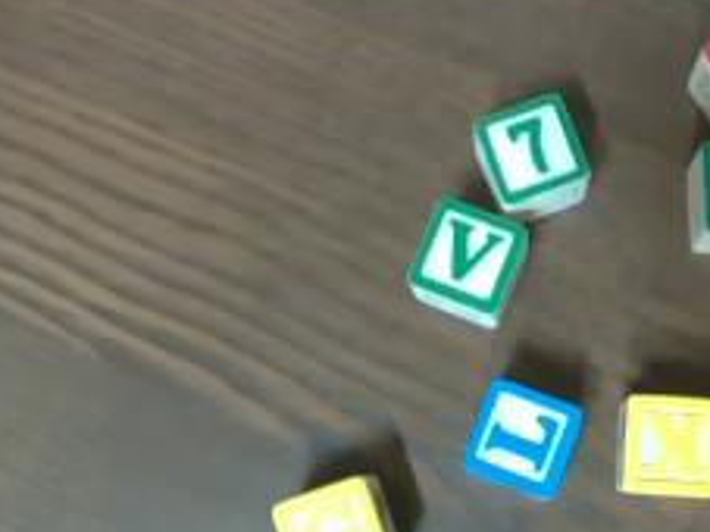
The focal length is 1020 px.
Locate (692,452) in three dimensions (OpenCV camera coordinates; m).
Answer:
(0.103, 0.056, 0.296)

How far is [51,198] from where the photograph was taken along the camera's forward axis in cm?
37.7

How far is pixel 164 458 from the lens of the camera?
0.352m

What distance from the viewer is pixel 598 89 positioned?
354 millimetres

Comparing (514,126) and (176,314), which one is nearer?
(514,126)

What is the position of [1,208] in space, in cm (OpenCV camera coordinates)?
(-11.9, -1.8, 37.9)

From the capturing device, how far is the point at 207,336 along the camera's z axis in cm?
35.8

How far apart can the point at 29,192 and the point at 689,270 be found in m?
0.229

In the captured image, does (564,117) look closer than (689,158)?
Yes

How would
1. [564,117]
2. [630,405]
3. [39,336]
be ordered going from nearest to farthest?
[630,405], [564,117], [39,336]

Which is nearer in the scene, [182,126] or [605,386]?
[605,386]

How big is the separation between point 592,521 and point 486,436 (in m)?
0.054

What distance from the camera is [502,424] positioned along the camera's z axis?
12.03 inches

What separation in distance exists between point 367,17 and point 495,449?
0.531ft

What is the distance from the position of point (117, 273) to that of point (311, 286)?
6.7 cm

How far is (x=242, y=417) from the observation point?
350mm

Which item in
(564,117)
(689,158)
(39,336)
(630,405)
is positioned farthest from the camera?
(39,336)

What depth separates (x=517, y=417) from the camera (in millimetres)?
305

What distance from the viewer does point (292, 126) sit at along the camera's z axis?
1.208 feet

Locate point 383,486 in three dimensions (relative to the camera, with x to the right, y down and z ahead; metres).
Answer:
(0.010, 0.074, 0.338)

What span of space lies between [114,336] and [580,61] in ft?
0.612

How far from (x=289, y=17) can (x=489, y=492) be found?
18.0 centimetres

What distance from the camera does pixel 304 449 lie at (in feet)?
1.131
